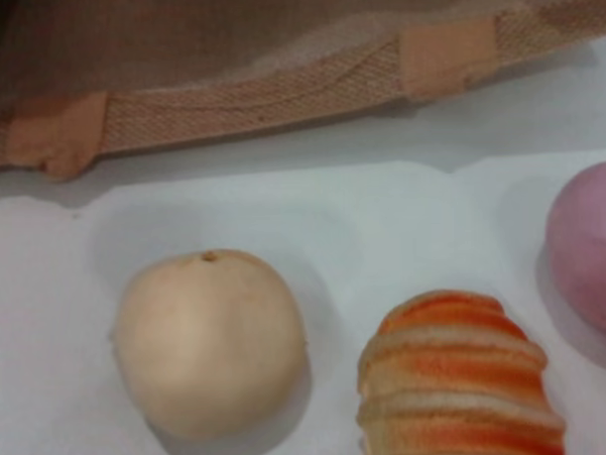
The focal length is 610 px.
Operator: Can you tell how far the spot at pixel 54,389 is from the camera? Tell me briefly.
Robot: The spot at pixel 54,389 is at a depth of 23.1 centimetres.
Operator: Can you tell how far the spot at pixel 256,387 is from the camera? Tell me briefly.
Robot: The spot at pixel 256,387 is at a depth of 19.4 centimetres.
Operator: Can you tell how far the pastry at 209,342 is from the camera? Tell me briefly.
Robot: The pastry at 209,342 is at a depth of 18.9 centimetres.
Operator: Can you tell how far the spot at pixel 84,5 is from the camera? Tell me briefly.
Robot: The spot at pixel 84,5 is at a depth of 30.7 centimetres.
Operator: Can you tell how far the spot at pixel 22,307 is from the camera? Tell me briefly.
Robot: The spot at pixel 22,307 is at a depth of 24.8 centimetres.
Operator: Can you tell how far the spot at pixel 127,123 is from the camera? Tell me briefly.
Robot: The spot at pixel 127,123 is at a depth of 26.6 centimetres.
